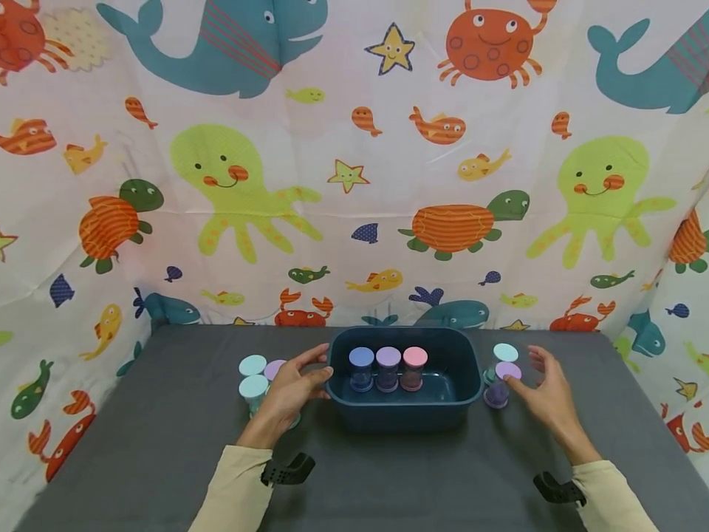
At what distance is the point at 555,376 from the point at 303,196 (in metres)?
0.508

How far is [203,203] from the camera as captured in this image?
64.3 centimetres

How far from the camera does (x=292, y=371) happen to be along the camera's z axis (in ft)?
1.765

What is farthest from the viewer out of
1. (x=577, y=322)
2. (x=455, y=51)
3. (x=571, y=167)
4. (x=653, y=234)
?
(x=577, y=322)

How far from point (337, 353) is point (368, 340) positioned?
2.56 inches

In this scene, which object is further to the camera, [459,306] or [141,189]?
[459,306]

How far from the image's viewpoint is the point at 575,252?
25.41 inches

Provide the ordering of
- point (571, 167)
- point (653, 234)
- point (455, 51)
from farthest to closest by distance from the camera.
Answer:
point (653, 234), point (571, 167), point (455, 51)

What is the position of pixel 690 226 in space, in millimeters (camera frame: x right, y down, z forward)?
(613, -80, 590)

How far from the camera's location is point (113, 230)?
0.698 meters

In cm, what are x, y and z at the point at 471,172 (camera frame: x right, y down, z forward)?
(18.7, -16.4, 55.3)

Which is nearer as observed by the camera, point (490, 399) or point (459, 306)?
point (490, 399)

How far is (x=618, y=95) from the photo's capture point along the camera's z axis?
46.6 centimetres

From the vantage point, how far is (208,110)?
0.539 m

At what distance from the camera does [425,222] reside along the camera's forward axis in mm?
626

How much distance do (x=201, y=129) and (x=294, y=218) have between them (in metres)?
0.199

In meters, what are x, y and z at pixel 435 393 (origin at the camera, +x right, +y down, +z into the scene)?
(0.156, 0.272, 0.675)

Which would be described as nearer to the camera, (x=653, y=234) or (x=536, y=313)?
(x=653, y=234)

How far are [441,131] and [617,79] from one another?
0.819 feet

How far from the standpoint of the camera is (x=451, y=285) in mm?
722

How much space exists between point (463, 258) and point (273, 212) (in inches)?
14.15

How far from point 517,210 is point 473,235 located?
0.089m

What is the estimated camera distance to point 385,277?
0.717m
